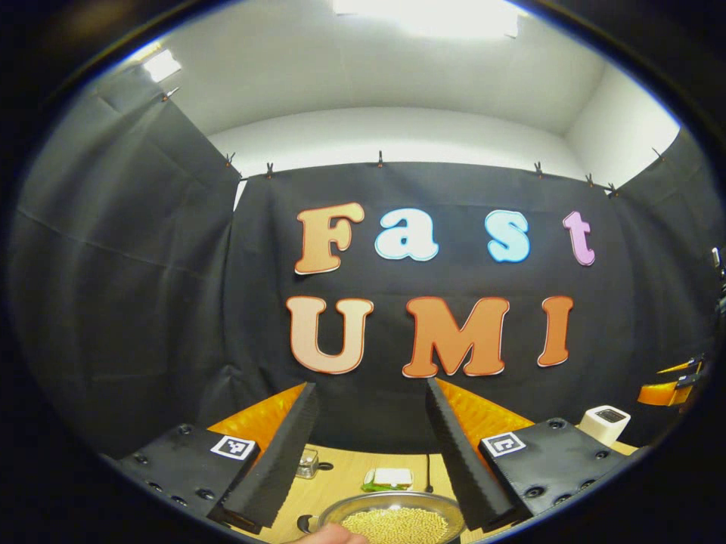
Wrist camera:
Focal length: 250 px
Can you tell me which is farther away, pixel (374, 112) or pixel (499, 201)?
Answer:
Pixel (374, 112) is further.
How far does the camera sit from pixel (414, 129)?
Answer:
Around 164 cm.
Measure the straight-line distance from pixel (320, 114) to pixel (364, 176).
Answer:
approx 169 cm
